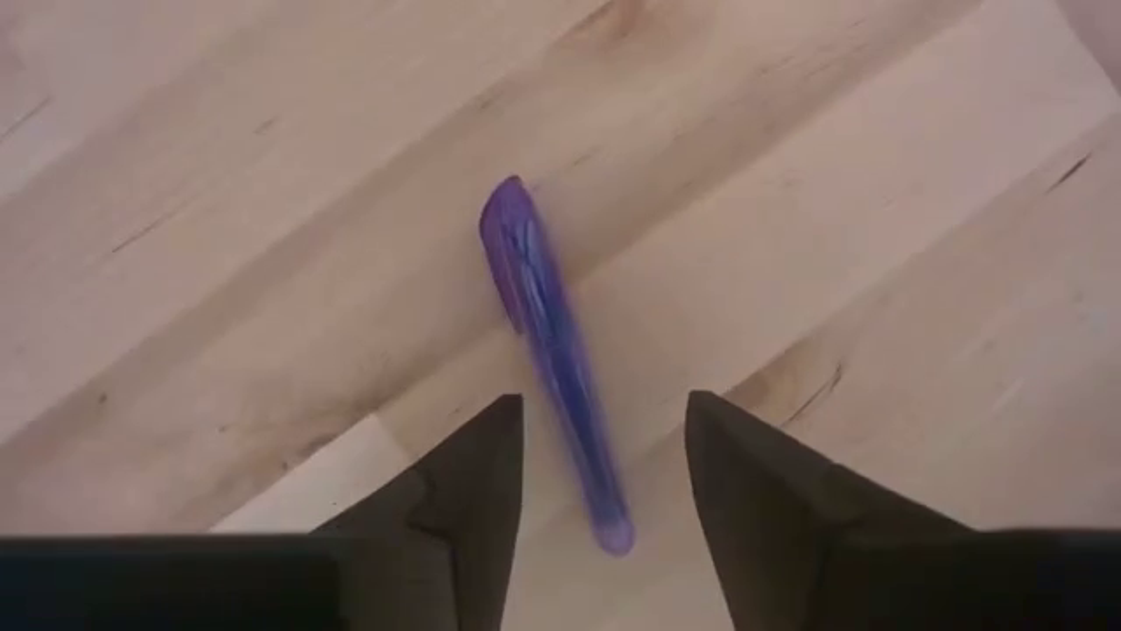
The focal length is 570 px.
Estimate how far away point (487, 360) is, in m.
0.14
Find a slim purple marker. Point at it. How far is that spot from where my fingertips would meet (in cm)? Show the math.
Where the fingertips would meet: pixel (610, 416), depth ≈ 10.9 cm
Slim purple marker: pixel (559, 358), depth ≈ 13.1 cm
Ahead = object depth − fingertip depth = 13.1 − 10.9 = 2.2 cm
Right of the fingertips ≈ -0.9 cm
Down from the fingertips ≈ -1.0 cm
Distance = √(ahead² + right² + down²) = √(2.2² + (-0.9)² + (-1.0)²) = 2.6 cm
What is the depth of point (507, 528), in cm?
8.6
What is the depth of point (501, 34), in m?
0.14
